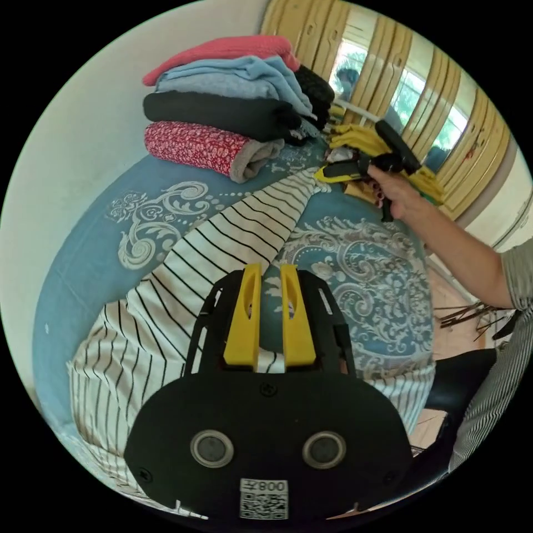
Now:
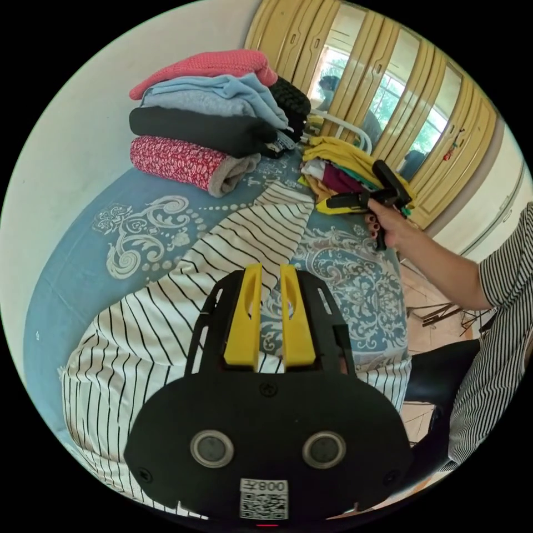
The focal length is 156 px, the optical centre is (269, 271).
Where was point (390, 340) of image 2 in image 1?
[418, 343]
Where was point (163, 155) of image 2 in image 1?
[180, 139]
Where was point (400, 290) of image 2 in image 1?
[428, 290]
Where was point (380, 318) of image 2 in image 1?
[410, 320]
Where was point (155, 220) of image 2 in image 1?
[171, 207]
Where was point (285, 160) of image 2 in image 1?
[309, 148]
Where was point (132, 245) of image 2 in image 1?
[146, 233]
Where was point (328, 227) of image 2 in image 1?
[358, 219]
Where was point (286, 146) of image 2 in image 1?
[309, 134]
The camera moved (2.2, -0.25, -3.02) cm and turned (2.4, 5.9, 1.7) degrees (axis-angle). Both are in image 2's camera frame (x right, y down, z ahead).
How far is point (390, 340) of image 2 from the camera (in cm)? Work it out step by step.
In image 1: (418, 343)
Lens distortion: too large to triangulate
Depth ≈ 27.5 cm
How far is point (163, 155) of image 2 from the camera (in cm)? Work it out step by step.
In image 1: (180, 139)
Lens distortion: too large to triangulate
Depth ≈ 27.4 cm
